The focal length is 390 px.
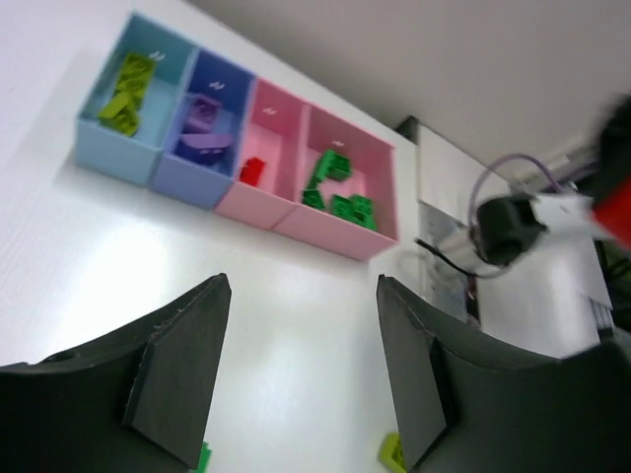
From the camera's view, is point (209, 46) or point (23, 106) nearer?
point (23, 106)

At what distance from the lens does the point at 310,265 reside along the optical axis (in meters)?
0.495

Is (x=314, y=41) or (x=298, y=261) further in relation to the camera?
(x=314, y=41)

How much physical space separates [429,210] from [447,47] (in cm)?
27.5

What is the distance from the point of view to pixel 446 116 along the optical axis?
76.0cm

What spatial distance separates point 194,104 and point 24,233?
23.9 cm

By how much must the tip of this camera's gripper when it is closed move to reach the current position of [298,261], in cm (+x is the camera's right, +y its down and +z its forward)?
(-2.0, 1.3, 33.9)

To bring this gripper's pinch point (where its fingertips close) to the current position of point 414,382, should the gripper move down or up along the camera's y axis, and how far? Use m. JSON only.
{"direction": "down", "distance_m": 0.018}

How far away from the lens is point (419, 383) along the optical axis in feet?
0.301

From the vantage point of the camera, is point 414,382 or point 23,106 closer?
point 414,382

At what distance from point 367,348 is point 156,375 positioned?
42.8 centimetres

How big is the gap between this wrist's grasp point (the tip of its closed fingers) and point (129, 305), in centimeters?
28.0

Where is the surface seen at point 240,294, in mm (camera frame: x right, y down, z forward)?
(-88, 64, 429)

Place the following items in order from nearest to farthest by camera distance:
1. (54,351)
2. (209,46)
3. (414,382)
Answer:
1. (414,382)
2. (54,351)
3. (209,46)

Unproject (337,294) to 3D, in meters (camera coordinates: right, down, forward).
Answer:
(0.024, 0.074, 0.499)

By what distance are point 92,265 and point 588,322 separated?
91.5 cm

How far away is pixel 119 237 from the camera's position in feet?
1.262

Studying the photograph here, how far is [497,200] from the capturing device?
0.518 meters

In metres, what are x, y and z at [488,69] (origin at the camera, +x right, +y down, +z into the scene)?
(0.296, -0.293, 0.670)

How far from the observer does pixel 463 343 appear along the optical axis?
0.263 feet

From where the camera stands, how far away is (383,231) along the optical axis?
52.9cm

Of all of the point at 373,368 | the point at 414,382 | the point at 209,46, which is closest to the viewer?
the point at 414,382

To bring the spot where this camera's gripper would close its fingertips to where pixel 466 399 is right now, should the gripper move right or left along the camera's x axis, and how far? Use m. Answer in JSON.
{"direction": "right", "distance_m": 0.031}

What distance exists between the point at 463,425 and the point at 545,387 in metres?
0.024

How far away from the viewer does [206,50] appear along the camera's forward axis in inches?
17.77

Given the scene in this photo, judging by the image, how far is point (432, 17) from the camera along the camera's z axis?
2.000 ft

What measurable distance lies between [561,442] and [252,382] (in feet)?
1.263
